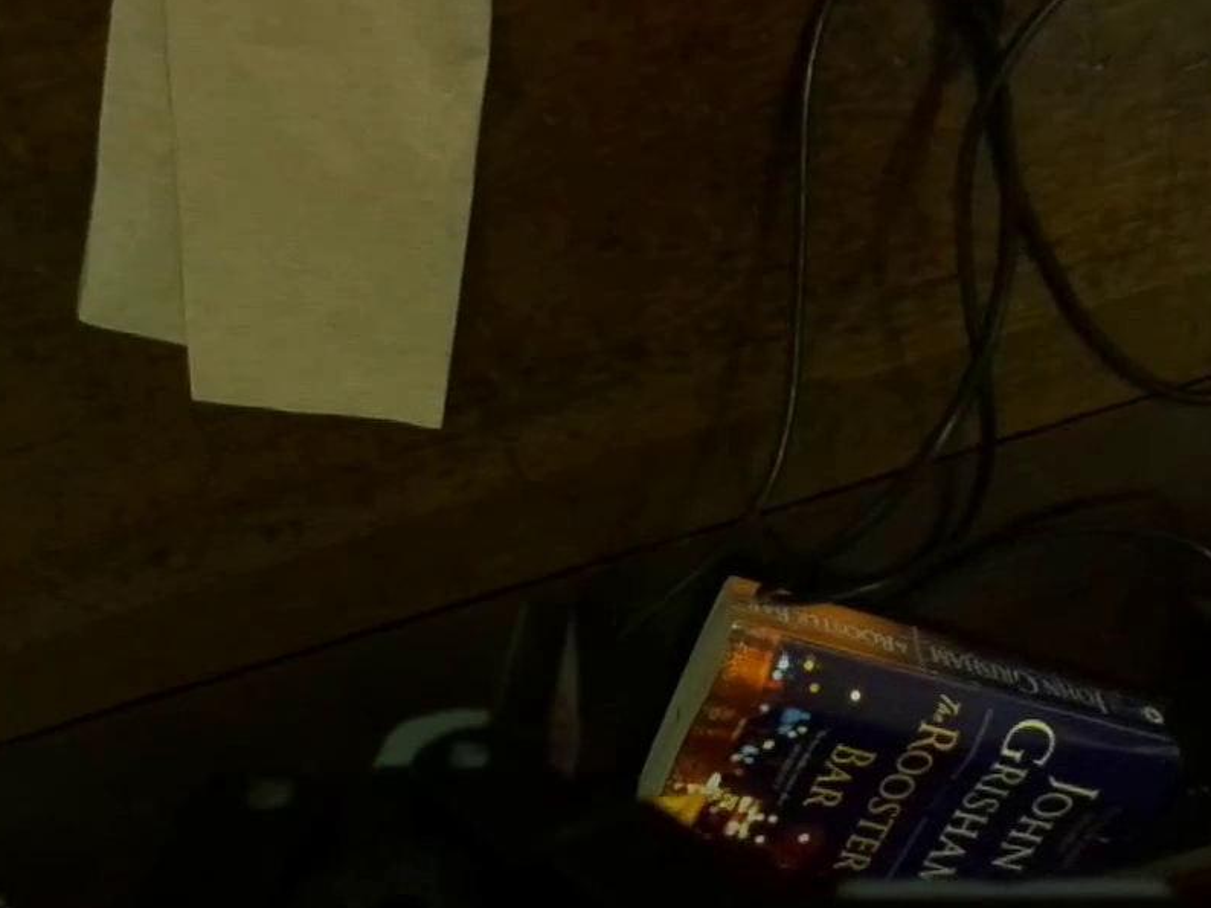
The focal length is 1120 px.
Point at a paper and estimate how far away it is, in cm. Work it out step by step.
Pixel: (322, 51)
Opposite edges: (102, 145), (472, 185)
Apparent size = sqrt((472 - 102)^2 + (185 - 145)^2) = 372 px
True size ≈ 11.7 cm
Distance = focal length * true size / apparent size = 1120 * 11.7 / 372 = 35.2 cm
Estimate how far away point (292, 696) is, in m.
0.454
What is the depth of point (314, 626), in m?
0.438
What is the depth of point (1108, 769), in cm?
44.4
